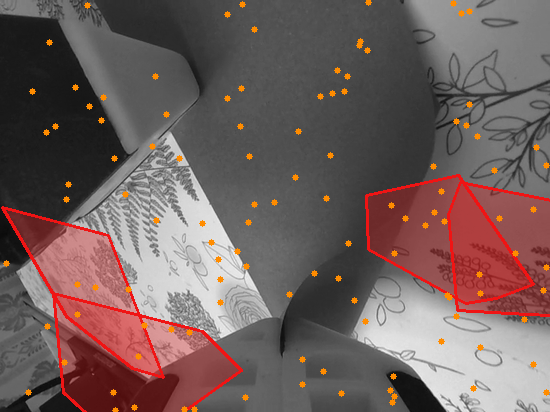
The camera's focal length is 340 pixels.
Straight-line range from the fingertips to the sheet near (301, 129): 0.058 m.
